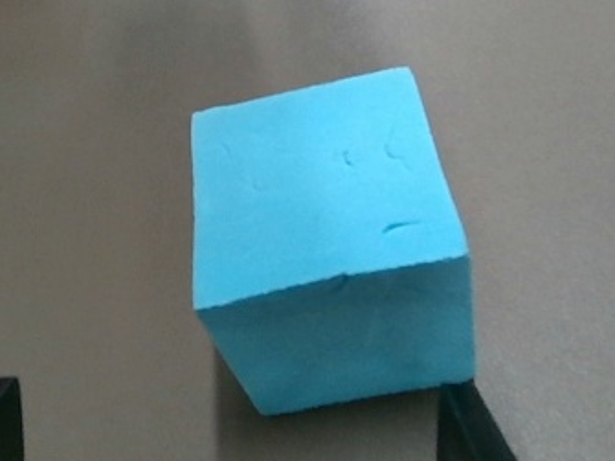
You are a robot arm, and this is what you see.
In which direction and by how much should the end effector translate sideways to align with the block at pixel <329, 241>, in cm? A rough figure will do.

right 2 centimetres

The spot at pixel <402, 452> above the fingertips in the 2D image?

no

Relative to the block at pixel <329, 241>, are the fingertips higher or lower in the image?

lower

